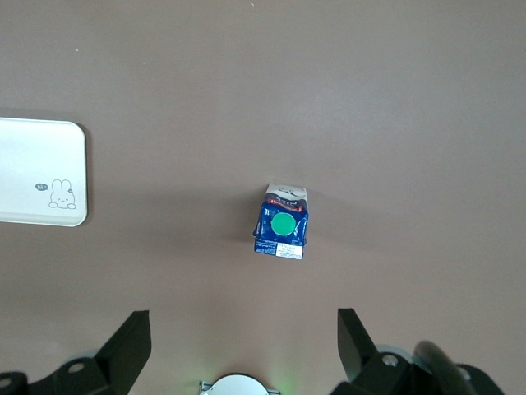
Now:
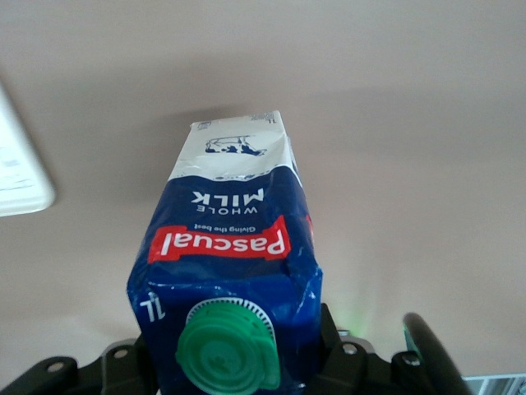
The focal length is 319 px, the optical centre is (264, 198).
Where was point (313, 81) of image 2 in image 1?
[274, 178]
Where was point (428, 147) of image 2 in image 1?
[345, 236]
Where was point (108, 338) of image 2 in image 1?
[75, 354]
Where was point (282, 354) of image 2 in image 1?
on the gripper
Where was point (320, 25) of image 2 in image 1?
[281, 149]
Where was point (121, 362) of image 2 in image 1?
on the gripper
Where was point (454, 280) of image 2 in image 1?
hidden
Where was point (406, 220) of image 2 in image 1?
[331, 290]
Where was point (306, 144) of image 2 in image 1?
hidden
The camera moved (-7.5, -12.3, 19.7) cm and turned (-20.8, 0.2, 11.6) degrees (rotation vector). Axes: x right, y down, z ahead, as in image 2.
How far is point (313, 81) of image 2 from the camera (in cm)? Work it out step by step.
Same point in image 1: (274, 178)
Lens distortion: small
Corrected for the turn = (274, 178) rotated by (20.8, -0.2, -11.6) degrees = (257, 53)
Disparity in x = 257 − 313 = -56 px
Pixels from centre = 257 − 264 = -7 px
Depth = (focal length × move right − pixels from centre × move ahead) ÷ disparity = (319 × (-7.5) − (-7) × 19.7) ÷ (-56) = (-2392.5 − (-137.9)) ÷ (-56) = -2254.6 ÷ (-56) = 40.3 cm
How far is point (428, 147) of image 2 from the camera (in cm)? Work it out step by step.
Same point in image 1: (345, 236)
Lens distortion: small
Corrected for the turn = (345, 236) rotated by (20.8, -0.2, -11.6) degrees = (341, 101)
Disparity in x = 341 − 428 = -87 px
Pixels from centre = 341 − 264 = 77 px
Depth = (focal length × move right − pixels from centre × move ahead) ÷ disparity = (319 × (-7.5) − 77 × 19.7) ÷ (-87) = (-2392.5 − 1516.9) ÷ (-87) = -3909.4 ÷ (-87) = 44.9 cm
